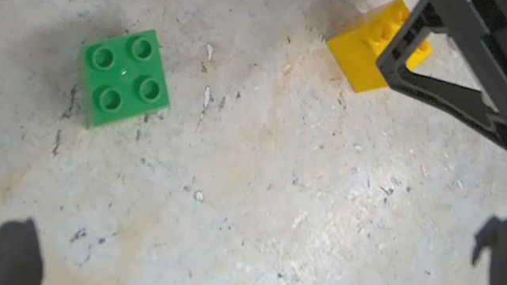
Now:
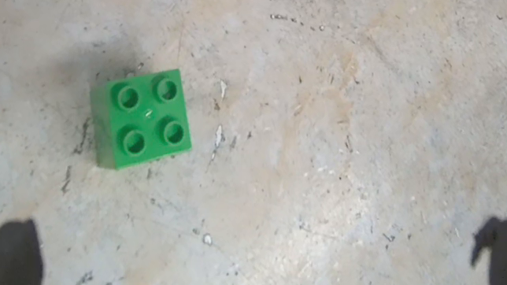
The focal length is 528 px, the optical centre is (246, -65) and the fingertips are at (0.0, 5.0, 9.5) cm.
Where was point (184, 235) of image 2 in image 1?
[175, 192]
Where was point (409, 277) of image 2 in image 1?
[410, 229]
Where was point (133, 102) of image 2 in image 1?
[108, 62]
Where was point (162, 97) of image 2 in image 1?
[137, 55]
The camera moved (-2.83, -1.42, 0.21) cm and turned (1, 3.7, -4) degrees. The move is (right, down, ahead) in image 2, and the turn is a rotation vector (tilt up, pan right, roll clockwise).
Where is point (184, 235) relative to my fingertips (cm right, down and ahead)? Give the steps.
Same point in image 1: (175, 192)
Lens distortion: small
Corrected for the turn = (175, 192) rotated by (-1, -3.7, 4) degrees = (121, 200)
Disparity in x = 121 - 184 = -63 px
Pixels from centre = 121 - 246 = -125 px
Depth = (focal length × move right - pixels from centre × move ahead) / disparity = (528 × (-2.83) - (-125) × 0.21) / (-63) = (-1494.24 - (-26.25)) / (-63) = -1467.99 / (-63) = 23.3 cm
Right of the camera ≈ -2.7 cm
Down from the camera ≈ 12.4 cm
From the fingertips = (right, down, depth) - fingertips = (-2.7, 12.4, 23.3) - (0.0, 5.0, 9.5) = (-2.7, 7.4, 13.8) cm
Between the fingers? no
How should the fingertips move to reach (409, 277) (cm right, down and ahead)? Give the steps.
Same point in image 1: (410, 229)
Lens distortion: small
Corrected for the turn = (410, 229) rotated by (-1, -3.7, 4) degrees = (354, 246)
Disparity in x = 354 - 409 = -55 px
Pixels from centre = 354 - 246 = 108 px
Depth = (focal length × move right - pixels from centre × move ahead) / disparity = (528 × (-2.83) - 108 × 0.21) / (-55) = (-1494.24 - 22.68) / (-55) = -1516.92 / (-55) = 27.6 cm
Right of the camera ≈ 8.5 cm
Down from the camera ≈ 16.7 cm
From the fingertips = (right, down, depth) - fingertips = (8.5, 16.7, 27.6) - (0.0, 5.0, 9.5) = (8.5, 11.7, 18.1) cm
Between the fingers? no
